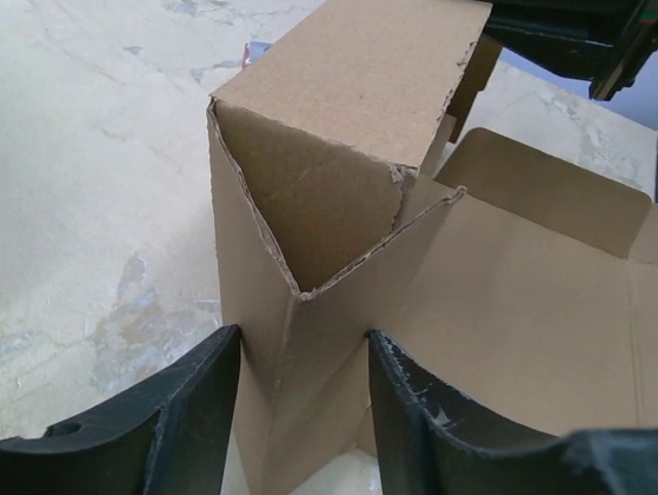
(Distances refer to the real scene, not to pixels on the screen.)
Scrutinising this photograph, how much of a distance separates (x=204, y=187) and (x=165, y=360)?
0.473ft

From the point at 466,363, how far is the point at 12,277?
0.286 m

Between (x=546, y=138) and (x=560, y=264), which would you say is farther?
(x=546, y=138)

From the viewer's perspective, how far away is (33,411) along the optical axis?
0.226 metres

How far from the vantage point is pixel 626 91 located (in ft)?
2.003

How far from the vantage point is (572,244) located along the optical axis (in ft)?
1.295

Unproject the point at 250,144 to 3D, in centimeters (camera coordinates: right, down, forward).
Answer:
(-2.1, -2.7, 12.3)

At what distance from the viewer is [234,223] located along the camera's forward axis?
126 millimetres

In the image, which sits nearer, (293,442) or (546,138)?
(293,442)

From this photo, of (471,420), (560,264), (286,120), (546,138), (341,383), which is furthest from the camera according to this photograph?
(546,138)

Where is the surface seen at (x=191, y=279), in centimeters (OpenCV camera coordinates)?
(-8.9, 2.1, 29.6)

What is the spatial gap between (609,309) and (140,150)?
0.388m

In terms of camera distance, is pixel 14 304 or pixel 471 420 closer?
pixel 471 420

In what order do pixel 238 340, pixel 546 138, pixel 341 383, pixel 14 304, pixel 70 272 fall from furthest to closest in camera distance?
pixel 546 138, pixel 70 272, pixel 14 304, pixel 341 383, pixel 238 340

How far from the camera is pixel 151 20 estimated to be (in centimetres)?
50.1

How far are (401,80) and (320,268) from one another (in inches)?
2.36

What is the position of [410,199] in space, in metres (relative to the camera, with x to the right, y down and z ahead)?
(0.020, -0.012, 0.112)

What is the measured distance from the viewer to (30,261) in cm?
28.1

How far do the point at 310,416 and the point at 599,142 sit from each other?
20.31 inches

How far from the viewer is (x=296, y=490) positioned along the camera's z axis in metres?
0.227

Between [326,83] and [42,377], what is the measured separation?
0.712 ft

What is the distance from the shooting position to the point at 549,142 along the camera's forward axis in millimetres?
501

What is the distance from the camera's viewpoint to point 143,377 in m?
0.249
